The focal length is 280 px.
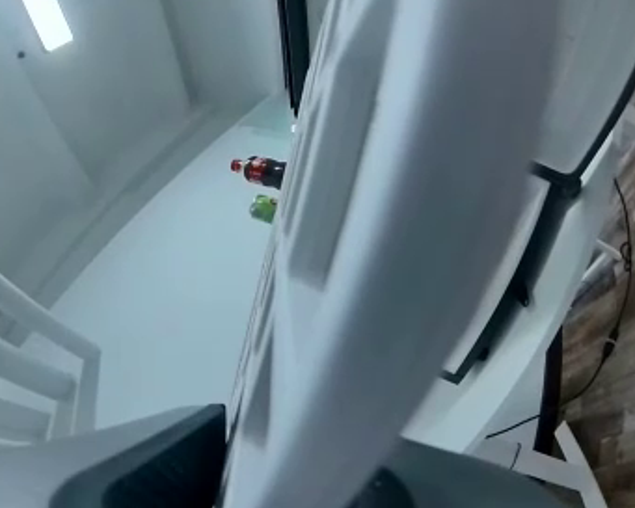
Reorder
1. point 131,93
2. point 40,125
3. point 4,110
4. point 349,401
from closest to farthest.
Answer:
point 349,401 < point 4,110 < point 40,125 < point 131,93

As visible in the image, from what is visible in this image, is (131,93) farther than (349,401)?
Yes

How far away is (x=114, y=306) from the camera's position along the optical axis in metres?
1.51

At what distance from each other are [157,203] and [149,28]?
162.2 centimetres

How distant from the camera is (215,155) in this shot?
229.1cm

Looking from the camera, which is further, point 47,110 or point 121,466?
point 47,110

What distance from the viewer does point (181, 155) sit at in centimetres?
236.4

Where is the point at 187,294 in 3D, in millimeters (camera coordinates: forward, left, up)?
(1592, 798, -252)

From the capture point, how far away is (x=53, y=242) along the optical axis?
1.69 m

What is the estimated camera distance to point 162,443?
0.06 m

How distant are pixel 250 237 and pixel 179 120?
5.944 ft

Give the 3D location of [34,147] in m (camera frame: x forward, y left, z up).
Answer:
(1.437, 2.135, 0.914)

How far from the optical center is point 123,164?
2.25m

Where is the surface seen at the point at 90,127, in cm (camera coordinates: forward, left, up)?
(187.9, 194.3, 120.3)

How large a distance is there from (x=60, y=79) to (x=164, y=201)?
142.2cm

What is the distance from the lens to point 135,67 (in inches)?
76.54

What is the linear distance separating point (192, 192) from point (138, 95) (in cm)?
122.8

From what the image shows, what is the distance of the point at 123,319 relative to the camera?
4.815 ft

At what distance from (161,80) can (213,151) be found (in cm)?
96.7

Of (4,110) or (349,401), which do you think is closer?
(349,401)

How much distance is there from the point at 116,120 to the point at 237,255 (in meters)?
1.87

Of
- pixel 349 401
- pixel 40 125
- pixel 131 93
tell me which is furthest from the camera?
pixel 131 93

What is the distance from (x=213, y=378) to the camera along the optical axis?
4.440 feet
